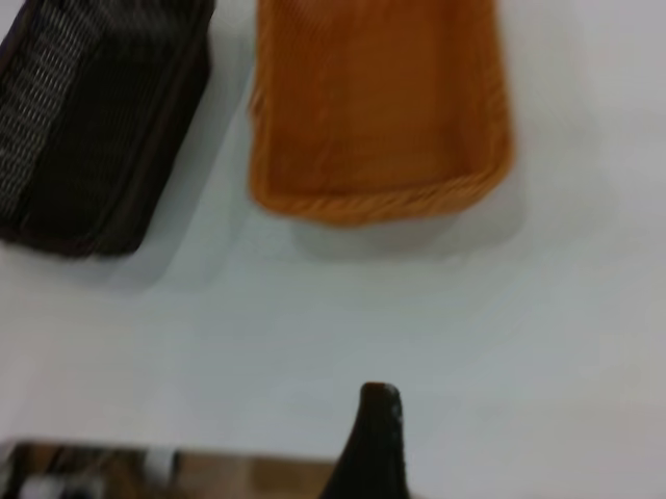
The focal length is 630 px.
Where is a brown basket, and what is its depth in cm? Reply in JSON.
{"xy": [379, 115], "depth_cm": 56.1}
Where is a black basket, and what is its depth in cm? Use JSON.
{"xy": [100, 125], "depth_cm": 64.9}
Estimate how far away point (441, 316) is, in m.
0.486
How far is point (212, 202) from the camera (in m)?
0.584
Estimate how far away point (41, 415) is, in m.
0.557
